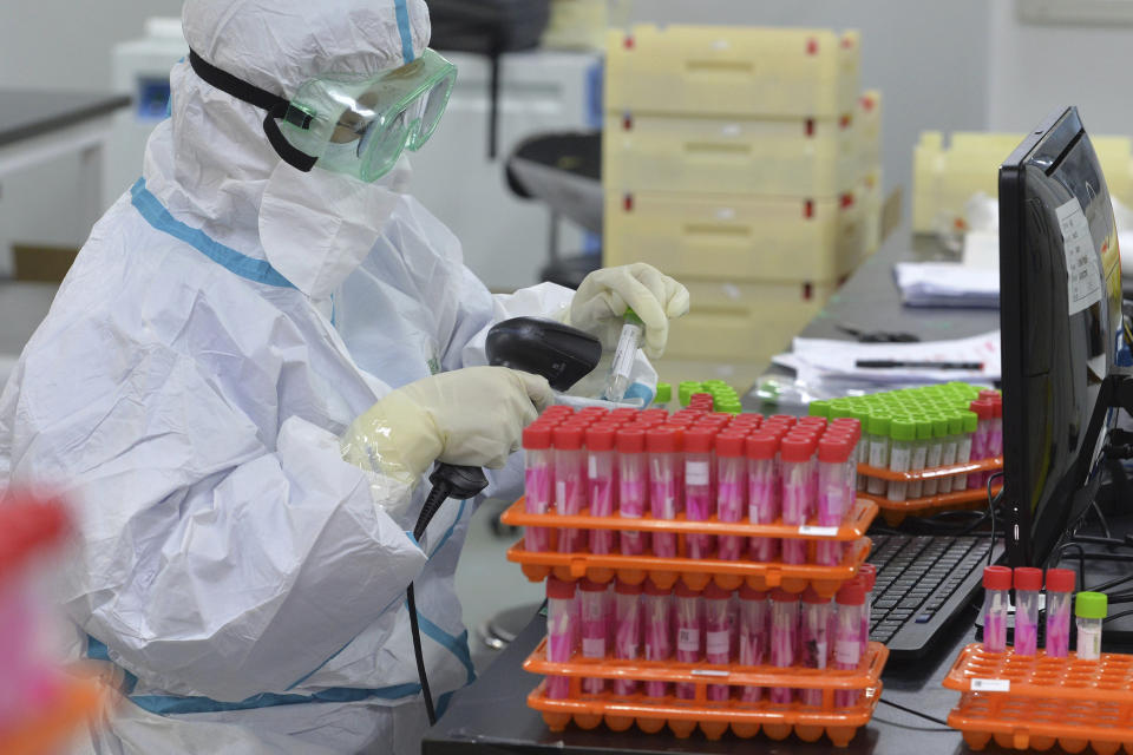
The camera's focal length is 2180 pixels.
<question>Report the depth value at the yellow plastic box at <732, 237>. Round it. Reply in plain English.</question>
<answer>In this image, the depth of the yellow plastic box at <732, 237> is roughly 11 ft.</answer>
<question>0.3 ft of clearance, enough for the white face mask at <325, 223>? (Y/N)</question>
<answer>N</answer>
